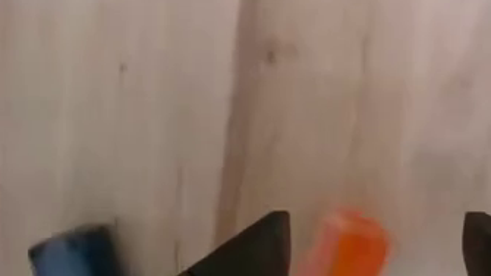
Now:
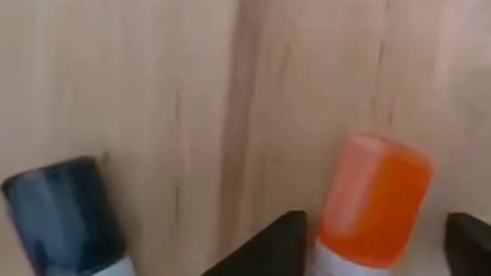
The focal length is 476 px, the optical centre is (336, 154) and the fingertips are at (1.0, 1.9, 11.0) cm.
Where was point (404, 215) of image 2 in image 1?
out of view
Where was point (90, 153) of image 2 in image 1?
[103, 220]
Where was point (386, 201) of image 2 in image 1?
[351, 268]
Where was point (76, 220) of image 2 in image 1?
out of view
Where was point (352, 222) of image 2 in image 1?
out of view
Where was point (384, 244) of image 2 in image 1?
out of view
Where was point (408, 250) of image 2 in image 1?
out of view
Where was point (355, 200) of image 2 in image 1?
[324, 269]
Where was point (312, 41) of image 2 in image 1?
[295, 130]
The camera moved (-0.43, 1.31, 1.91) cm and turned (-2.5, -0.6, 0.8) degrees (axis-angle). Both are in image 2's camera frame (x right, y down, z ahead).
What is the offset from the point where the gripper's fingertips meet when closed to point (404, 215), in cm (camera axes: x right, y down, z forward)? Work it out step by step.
Match in image 1: out of view, so can't triangulate
Estimated depth ≈ 9.8 cm
Right of the camera = (x - centre x) × depth / focal length = (404 - 336) × 9.8 / 476 = 1.4 cm
Down from the camera = (y - centre y) × depth / focal length = (215 - 154) × 9.8 / 476 = 1.3 cm
From the fingertips = (right, down, depth) - fingertips = (1.4, 1.3, 9.8) - (1.0, 1.9, 11.0) = (0.4, -0.6, -1.2) cm
If I closed now, would that point be between the fingertips? yes
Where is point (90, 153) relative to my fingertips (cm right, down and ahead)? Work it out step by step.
Match in image 1: (103, 220)
Lens distortion: small
Without the rotation = (103, 220) rotated by (2.5, 0.6, -0.8) degrees = (111, 202)
Parallax in y = 202 - 153 = 49 px
Pixels from centre = 202 - 154 = 48 px
Depth = (focal length × move down - pixels from centre × move ahead) / parallax = (476 × 1.31 - 48 × 1.91) / 49 = (623.56 - 91.68) / 49 = 531.88 / 49 = 10.9 cm
Right of the camera = (x - centre x) × depth / focal length = (90 - 336) × 10.9 / 476 = -5.6 cm
Down from the camera = (y - centre y) × depth / focal length = (153 - 154) × 10.9 / 476 = 0.0 cm
From the fingertips = (right, down, depth) - fingertips = (-5.6, 0.0, 10.9) - (1.0, 1.9, 11.0) = (-6.6, -1.9, -0.1) cm
If I closed now, would that point be between the fingertips? no
